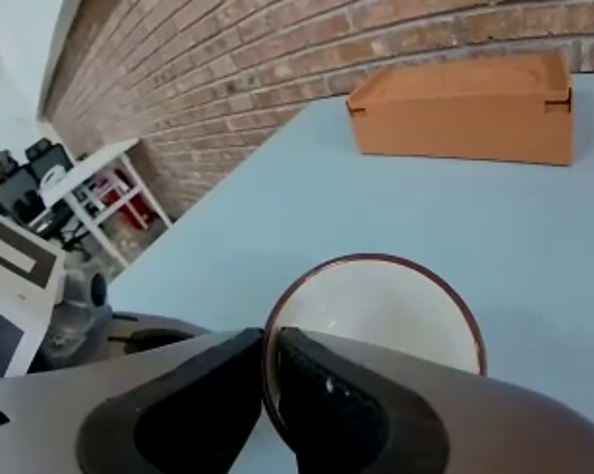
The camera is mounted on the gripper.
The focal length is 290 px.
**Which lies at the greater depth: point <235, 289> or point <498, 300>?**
Point <235, 289>, it's more distant.

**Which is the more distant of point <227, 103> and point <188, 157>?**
Looks like point <188, 157>.

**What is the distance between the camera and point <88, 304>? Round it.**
The depth is 12 centimetres.

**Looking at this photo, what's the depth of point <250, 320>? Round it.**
25 centimetres, roughly.

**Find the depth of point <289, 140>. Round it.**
I'd say 51 centimetres.

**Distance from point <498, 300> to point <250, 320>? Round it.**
It comes to 19 centimetres.

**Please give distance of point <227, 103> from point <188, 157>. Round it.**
Roughly 48 centimetres in a straight line.

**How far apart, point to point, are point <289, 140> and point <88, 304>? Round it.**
About 45 centimetres, straight-line.

